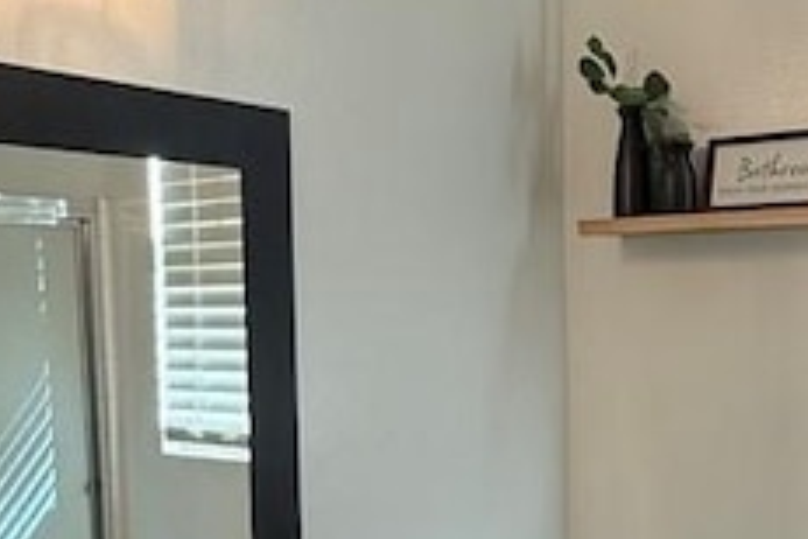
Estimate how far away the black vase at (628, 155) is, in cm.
232.0
